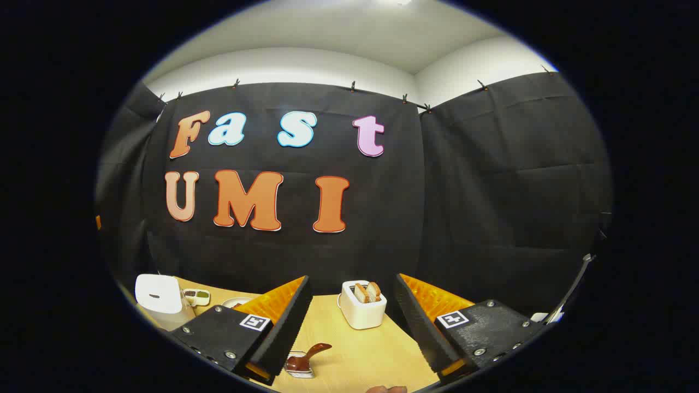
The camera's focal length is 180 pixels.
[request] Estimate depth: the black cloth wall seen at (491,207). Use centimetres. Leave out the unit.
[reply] 61.5
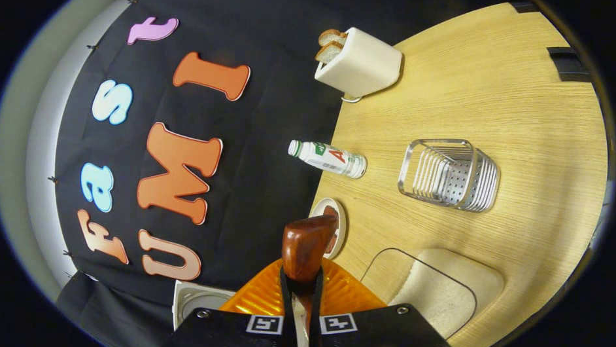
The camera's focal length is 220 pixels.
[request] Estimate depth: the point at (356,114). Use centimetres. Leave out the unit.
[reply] 58.3
